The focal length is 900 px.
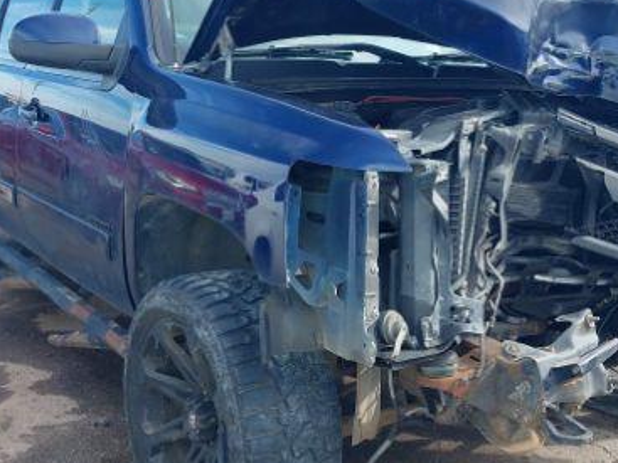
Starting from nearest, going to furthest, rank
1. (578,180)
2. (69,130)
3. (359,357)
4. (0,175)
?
(359,357) < (578,180) < (69,130) < (0,175)

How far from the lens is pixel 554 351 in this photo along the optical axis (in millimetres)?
2559

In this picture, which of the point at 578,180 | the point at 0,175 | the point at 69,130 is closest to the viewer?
the point at 578,180

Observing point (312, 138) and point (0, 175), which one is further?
point (0, 175)

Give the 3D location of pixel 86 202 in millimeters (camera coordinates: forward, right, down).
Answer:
(3590, -878, -114)

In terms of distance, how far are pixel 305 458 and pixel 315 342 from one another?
1.18 feet

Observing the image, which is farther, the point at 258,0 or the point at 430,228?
the point at 258,0

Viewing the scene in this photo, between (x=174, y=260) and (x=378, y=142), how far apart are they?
1224 mm

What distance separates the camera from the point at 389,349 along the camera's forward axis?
2425 mm

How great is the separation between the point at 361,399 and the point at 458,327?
1.34 ft

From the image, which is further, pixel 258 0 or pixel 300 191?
pixel 258 0

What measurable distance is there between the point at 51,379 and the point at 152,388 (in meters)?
1.54

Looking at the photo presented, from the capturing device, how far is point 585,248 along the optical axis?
2.88 meters

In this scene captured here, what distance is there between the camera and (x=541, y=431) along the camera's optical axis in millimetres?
2550

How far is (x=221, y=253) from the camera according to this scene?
333 centimetres

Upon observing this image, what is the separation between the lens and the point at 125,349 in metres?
3.35

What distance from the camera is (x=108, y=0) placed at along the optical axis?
3.73m

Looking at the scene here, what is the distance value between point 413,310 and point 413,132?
552mm

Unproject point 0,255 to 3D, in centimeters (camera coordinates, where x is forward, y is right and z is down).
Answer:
(509, -172, 13)

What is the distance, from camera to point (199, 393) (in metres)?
2.89

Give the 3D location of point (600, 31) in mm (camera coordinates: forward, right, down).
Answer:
(2917, 954, -656)

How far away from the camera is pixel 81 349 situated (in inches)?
192

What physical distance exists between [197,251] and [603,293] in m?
1.48
